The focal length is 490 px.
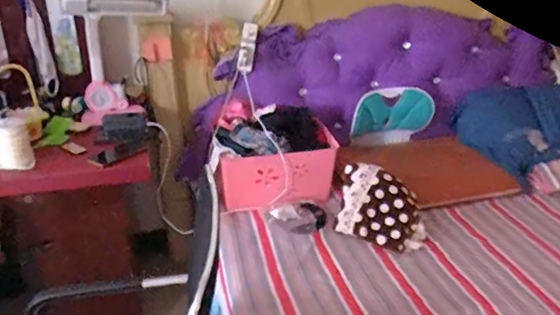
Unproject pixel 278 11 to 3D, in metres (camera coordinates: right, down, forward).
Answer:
(-0.004, -0.542, 1.828)

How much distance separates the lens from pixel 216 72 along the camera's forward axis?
178.7 centimetres

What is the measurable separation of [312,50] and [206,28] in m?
0.41

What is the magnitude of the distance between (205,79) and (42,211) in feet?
2.48

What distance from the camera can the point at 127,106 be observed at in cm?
171.5

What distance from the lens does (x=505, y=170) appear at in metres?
1.82

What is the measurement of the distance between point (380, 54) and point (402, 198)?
0.69 meters

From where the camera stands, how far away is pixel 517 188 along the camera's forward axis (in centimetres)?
174.6

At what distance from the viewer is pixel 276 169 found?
5.259ft

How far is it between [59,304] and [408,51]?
1497 mm

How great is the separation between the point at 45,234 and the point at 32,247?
0.180 feet

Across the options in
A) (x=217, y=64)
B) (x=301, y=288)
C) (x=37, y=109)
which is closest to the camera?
(x=301, y=288)

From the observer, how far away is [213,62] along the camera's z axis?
6.004ft

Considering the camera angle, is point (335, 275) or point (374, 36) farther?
point (374, 36)

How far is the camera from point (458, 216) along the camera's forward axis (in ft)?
5.19

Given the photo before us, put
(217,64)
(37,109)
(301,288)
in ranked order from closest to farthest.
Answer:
1. (301,288)
2. (37,109)
3. (217,64)

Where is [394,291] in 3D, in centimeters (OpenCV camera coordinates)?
(30.5, 35.6, 130.9)

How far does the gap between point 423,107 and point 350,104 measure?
10.99 inches

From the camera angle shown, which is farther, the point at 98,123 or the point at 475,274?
the point at 98,123

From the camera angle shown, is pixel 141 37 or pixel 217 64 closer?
pixel 141 37

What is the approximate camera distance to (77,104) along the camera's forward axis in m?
1.62

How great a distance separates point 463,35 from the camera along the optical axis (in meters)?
1.94

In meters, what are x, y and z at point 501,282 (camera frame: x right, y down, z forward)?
(0.584, 0.330, 1.295)
